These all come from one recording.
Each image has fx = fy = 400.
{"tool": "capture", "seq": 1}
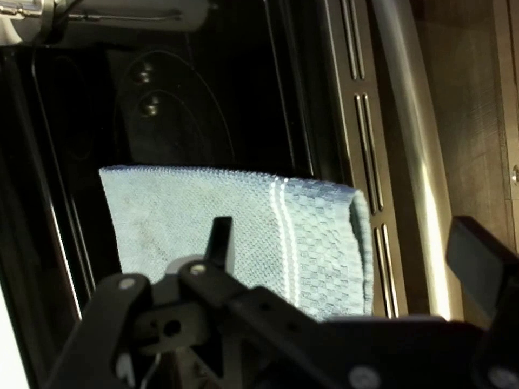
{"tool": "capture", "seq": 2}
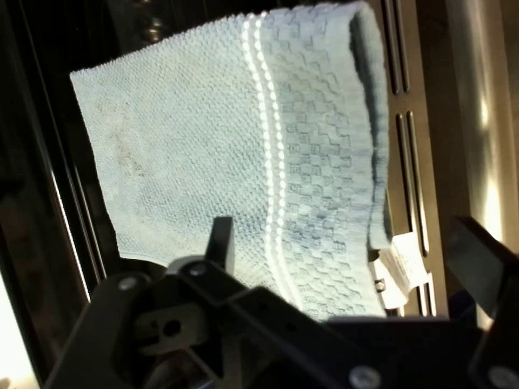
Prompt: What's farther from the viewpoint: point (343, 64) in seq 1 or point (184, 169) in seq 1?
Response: point (184, 169) in seq 1

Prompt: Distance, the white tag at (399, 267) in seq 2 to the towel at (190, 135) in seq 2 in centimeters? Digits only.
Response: 17.2

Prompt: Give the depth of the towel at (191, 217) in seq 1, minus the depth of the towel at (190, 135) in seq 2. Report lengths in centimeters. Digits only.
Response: 10.5

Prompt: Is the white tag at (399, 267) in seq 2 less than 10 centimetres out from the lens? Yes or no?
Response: No.

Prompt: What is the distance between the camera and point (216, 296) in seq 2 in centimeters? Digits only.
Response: 10.3

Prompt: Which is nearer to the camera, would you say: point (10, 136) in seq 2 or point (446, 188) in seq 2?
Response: point (446, 188) in seq 2

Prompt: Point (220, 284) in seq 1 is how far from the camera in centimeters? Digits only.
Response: 10.9

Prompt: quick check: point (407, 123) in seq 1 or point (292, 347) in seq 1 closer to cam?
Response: point (292, 347) in seq 1

